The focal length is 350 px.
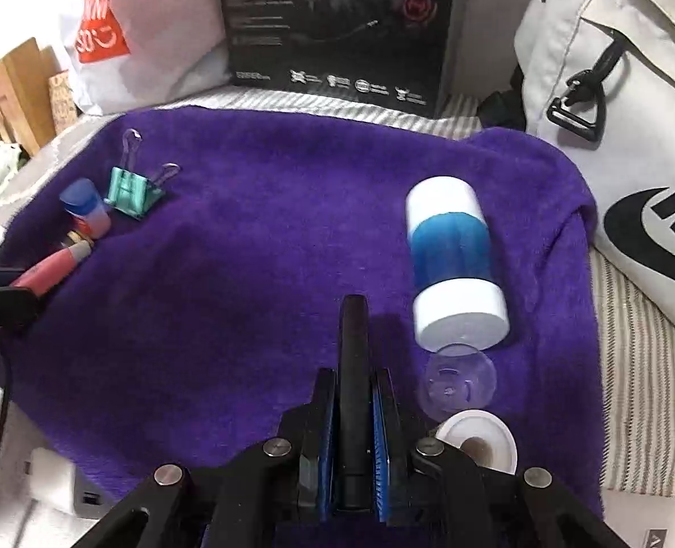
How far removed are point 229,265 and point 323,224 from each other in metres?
0.054

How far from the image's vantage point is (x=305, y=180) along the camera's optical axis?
0.675ft

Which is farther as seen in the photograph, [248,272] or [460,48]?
[460,48]

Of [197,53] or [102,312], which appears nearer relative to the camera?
[102,312]

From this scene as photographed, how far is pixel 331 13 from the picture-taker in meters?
0.226

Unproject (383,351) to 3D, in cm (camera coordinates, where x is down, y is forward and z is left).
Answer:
(3.2, 14.1, -1.9)

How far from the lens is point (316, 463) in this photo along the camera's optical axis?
0.072 metres

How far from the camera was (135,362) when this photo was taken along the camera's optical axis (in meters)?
0.139

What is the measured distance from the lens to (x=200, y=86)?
0.314 meters

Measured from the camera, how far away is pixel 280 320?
0.151 meters

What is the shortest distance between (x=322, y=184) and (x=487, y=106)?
183mm

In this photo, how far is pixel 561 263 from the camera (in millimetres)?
141

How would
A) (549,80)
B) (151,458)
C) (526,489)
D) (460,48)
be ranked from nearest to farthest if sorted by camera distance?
1. (526,489)
2. (151,458)
3. (549,80)
4. (460,48)

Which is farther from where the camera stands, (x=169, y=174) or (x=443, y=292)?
(x=169, y=174)

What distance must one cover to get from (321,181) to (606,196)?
165 mm

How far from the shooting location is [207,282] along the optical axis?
0.165m

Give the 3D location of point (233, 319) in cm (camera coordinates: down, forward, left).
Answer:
(2.0, 15.2, 4.7)

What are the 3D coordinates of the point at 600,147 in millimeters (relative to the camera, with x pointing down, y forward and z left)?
(-69, 139, -138)

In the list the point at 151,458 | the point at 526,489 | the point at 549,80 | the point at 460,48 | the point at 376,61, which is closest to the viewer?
the point at 526,489

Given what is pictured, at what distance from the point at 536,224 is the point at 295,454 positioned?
0.158 m

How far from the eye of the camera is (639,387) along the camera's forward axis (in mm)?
125

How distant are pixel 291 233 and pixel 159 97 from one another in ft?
0.861
